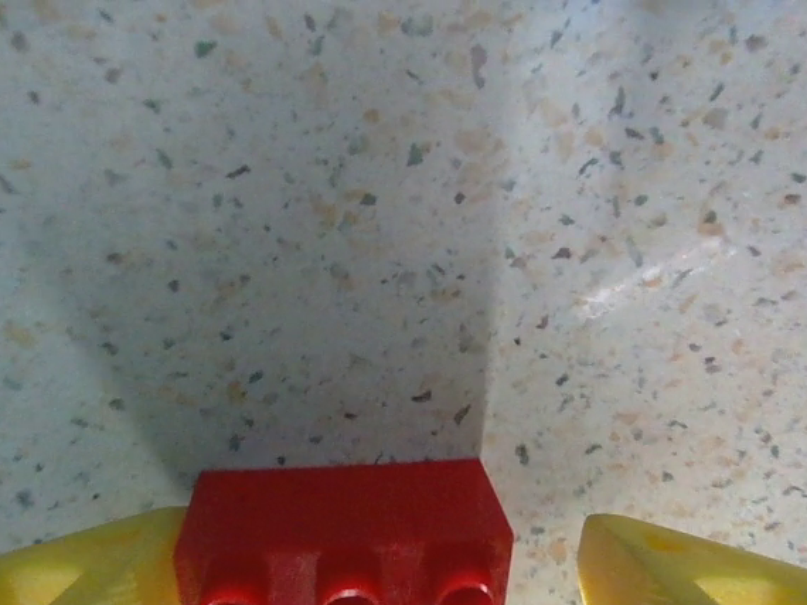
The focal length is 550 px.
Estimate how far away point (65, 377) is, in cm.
8.3
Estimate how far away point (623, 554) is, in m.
0.077
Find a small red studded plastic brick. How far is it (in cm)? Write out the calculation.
Position in the image: (361, 573)
Edge pixels: (176, 570), (507, 570)
Apparent span = 507 - 176 = 331 px
True span ~ 4.7 cm
Depth = focal length * true span / apparent span = 550 * 4.7 / 331 = 7.8 cm
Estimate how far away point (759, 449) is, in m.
0.101
